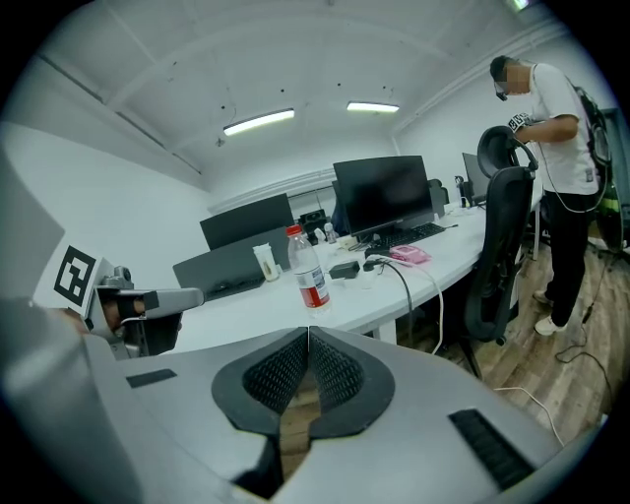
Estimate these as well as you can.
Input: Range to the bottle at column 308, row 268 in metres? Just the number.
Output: 0.32
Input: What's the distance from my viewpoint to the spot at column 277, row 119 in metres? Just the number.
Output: 1.93
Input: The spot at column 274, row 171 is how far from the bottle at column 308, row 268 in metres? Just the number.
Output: 3.36
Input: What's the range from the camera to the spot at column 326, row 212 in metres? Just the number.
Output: 3.60
